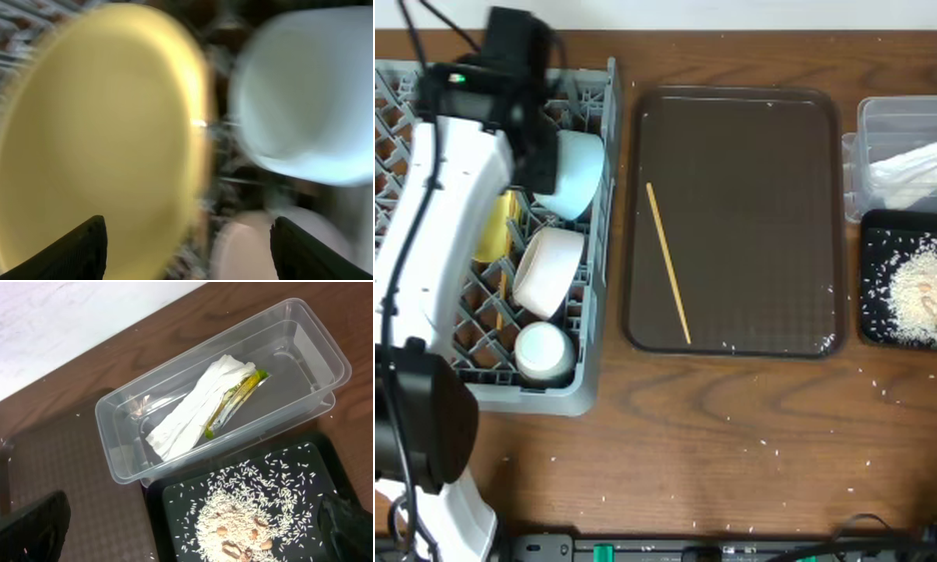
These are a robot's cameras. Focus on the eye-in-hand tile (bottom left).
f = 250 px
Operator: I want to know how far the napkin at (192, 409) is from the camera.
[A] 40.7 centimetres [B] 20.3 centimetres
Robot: [A] 40.7 centimetres
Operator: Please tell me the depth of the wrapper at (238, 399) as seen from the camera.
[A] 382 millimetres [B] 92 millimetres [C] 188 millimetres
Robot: [A] 382 millimetres
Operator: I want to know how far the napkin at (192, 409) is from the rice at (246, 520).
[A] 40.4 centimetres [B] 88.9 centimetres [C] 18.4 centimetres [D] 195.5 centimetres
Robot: [C] 18.4 centimetres
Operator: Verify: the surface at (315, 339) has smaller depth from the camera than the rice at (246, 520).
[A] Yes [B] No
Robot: [A] Yes
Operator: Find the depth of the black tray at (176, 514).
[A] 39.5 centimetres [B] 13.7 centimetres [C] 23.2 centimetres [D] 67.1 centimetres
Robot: [A] 39.5 centimetres
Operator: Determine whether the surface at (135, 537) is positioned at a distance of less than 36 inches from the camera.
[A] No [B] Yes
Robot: [B] Yes
